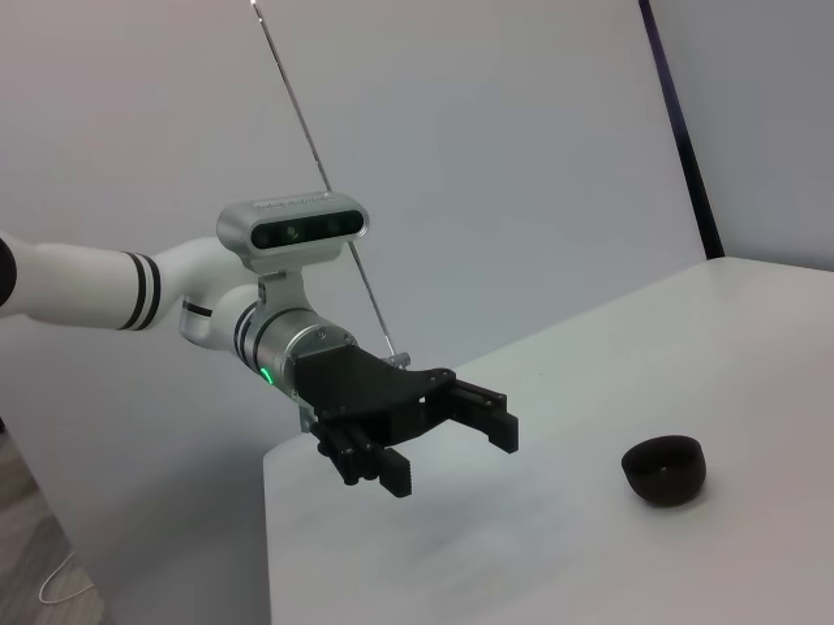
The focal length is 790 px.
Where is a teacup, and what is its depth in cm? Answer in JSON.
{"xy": [665, 470], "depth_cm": 51.4}
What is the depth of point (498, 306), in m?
0.923
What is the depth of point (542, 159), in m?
0.901
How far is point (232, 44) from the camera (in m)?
0.791
